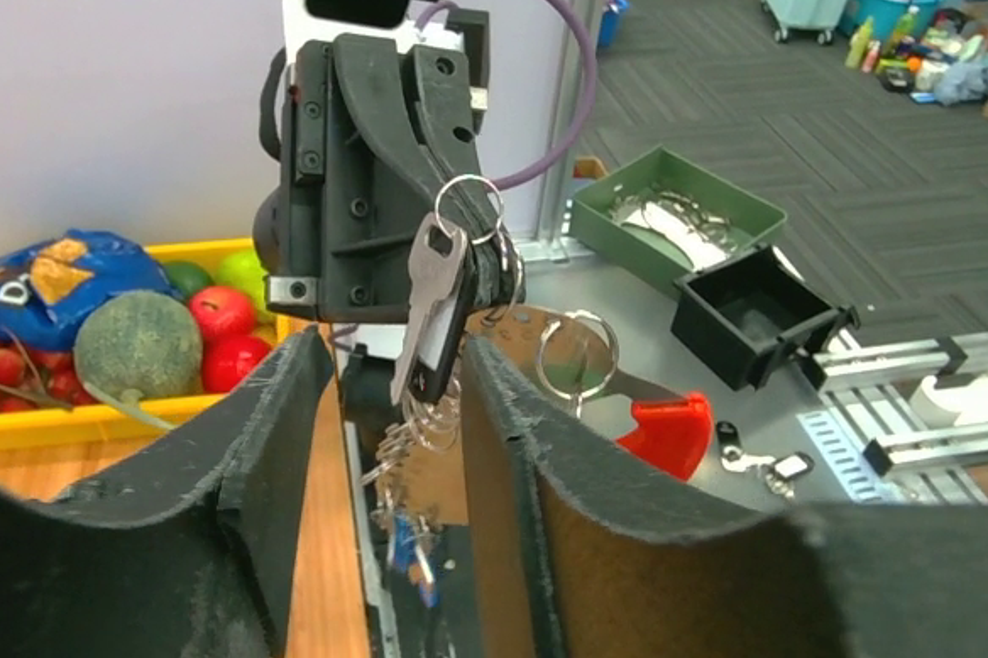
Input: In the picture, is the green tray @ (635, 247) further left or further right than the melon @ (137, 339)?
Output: right
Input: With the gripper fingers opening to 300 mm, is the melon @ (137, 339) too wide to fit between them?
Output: nope
